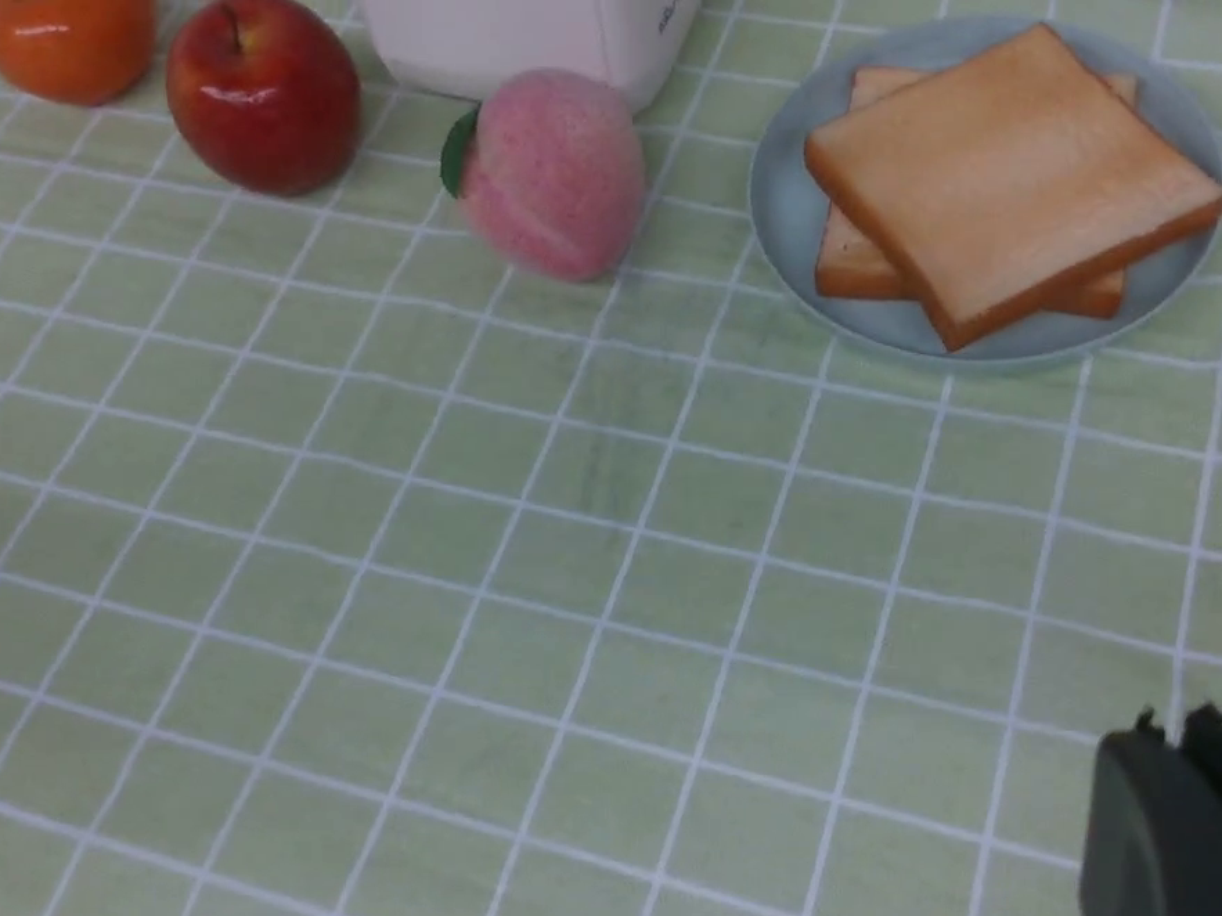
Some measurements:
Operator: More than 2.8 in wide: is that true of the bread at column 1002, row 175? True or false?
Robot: True.
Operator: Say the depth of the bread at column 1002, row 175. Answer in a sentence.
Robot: Along the camera's viewing axis, the bread at column 1002, row 175 is 0.481 m out.
